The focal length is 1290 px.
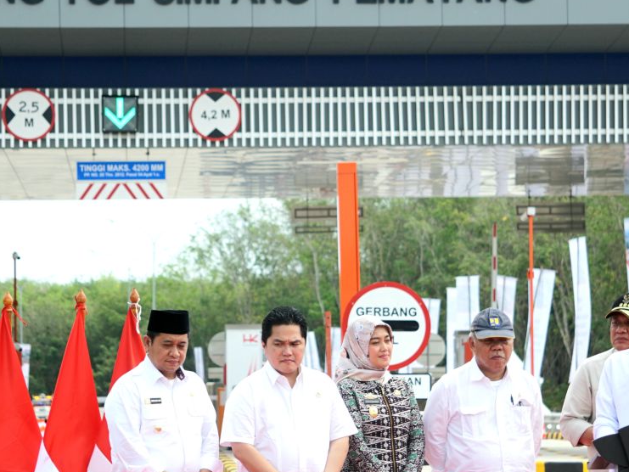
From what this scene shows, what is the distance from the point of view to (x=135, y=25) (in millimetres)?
11381

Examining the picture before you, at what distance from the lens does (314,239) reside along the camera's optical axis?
56.5 m

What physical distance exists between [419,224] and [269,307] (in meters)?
8.86

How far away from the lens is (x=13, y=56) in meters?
12.2

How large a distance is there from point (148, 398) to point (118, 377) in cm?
114

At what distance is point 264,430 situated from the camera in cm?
537

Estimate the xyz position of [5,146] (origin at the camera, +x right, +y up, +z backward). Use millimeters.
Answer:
(-2822, 817, -11845)

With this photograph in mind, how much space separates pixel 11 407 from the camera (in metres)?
6.23

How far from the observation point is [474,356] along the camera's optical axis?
18.8 feet

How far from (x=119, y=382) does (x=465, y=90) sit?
287 inches

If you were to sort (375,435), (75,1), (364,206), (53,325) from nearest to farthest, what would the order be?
(375,435)
(75,1)
(364,206)
(53,325)

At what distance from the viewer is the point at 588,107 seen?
1229cm

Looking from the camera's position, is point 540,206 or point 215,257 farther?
point 215,257

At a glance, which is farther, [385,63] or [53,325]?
[53,325]

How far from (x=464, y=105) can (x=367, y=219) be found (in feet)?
139

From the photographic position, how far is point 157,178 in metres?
12.6

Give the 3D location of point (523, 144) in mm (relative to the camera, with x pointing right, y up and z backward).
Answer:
(1978, 864, -12279)

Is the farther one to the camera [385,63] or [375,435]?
[385,63]

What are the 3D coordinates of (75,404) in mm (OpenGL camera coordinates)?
(-1193, -840, -6428)

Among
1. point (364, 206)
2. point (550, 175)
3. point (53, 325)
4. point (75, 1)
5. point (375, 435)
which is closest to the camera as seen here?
point (375, 435)

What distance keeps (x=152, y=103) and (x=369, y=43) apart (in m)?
2.09

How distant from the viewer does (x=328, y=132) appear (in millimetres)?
12143

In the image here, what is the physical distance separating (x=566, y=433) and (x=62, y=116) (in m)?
7.28
